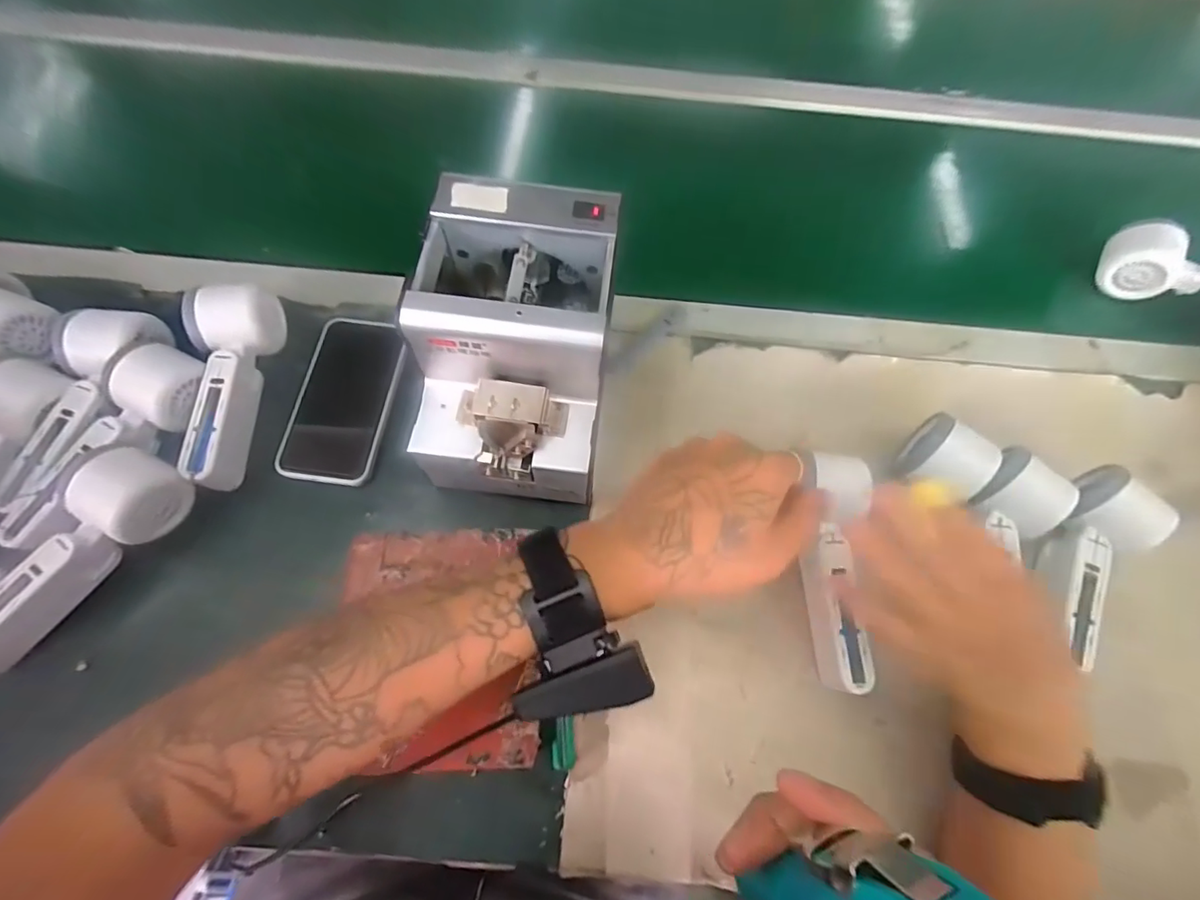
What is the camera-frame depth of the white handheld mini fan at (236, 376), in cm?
41.1
